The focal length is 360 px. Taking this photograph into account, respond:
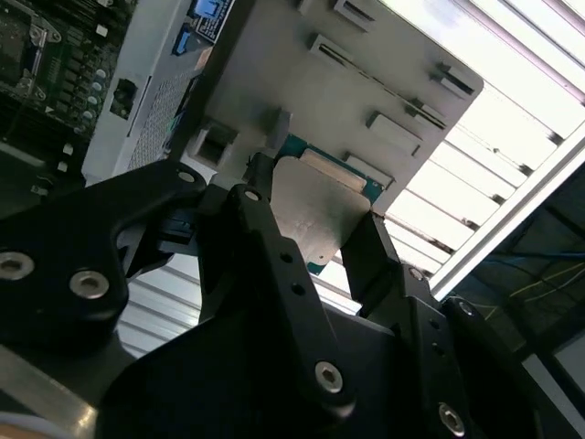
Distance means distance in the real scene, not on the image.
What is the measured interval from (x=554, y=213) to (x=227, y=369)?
5.150ft

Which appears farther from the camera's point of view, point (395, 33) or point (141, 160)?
point (395, 33)

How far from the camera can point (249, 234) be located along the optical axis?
0.091 metres

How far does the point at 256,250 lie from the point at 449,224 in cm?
37.7

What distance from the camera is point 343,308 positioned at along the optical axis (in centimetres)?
47.3

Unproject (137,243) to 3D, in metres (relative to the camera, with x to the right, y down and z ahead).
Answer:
(-0.039, 0.007, 0.091)

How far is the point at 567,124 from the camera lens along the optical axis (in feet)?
1.171

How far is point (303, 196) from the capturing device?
0.461ft

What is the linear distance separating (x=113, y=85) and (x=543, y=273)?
1693mm

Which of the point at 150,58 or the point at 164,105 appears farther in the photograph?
the point at 164,105

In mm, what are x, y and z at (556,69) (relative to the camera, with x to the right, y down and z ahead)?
(246, -138, 332)

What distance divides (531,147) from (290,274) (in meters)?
0.389

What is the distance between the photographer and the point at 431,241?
42.7 cm

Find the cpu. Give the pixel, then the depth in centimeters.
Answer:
[320,215], 14.5 centimeters

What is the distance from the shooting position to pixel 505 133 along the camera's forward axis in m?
0.362

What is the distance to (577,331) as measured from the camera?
119.2 centimetres

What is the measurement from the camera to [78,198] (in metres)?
0.078

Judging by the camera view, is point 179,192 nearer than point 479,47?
Yes
